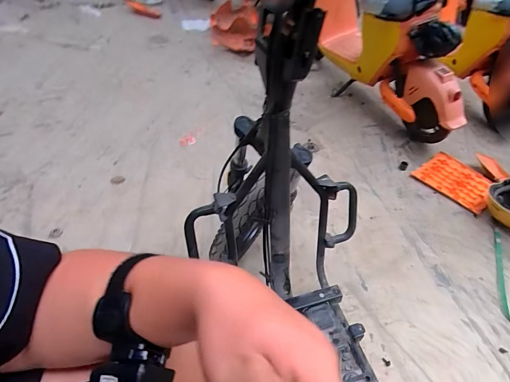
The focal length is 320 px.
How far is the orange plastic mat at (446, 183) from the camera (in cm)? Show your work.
Opposite edges: (419, 166), (486, 206)
Physical size ≈ 36.9 cm
Apparent size = √((486 - 419)² + (206 - 166)²) = 78 px
Distance = focal length × physical size / apparent size = 320 × 36.9 / 78 = 151.4 cm
